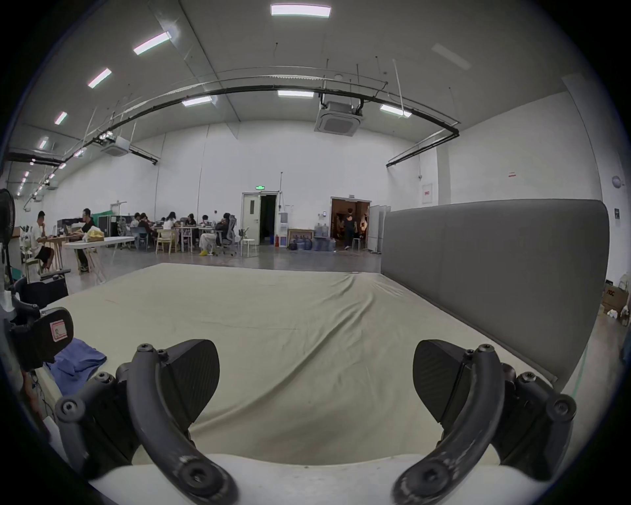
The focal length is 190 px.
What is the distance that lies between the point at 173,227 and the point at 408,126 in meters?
9.213

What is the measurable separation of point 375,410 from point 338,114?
14.579 feet

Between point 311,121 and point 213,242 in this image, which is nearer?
point 213,242

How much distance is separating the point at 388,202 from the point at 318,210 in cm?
305.8

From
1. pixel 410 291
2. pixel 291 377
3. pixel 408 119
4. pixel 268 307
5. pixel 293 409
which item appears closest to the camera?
pixel 293 409

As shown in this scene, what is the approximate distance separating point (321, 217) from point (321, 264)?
3089 millimetres

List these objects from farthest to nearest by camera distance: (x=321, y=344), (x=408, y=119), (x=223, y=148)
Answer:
(x=223, y=148), (x=408, y=119), (x=321, y=344)

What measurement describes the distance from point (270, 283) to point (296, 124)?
7.723 metres

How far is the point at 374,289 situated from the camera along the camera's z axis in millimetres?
1063

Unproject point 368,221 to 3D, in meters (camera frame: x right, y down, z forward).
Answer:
(2.170, -1.275, 7.317)

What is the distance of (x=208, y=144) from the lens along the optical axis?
622.2cm

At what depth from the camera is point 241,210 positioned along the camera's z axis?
6827 mm

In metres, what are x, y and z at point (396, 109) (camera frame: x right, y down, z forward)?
(2.815, -4.928, 4.827)

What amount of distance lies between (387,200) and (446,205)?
24.275 feet

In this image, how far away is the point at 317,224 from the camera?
7.233 meters

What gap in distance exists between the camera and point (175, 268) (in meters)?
1.228

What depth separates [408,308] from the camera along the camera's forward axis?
78.0 centimetres

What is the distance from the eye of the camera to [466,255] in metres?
0.605

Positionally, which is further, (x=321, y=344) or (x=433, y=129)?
(x=433, y=129)

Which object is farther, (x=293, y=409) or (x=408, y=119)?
(x=408, y=119)

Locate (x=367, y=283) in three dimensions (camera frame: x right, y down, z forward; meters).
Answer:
(0.338, 0.202, 1.178)

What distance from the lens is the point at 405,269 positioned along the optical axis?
1108 millimetres

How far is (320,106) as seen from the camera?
327.8 cm
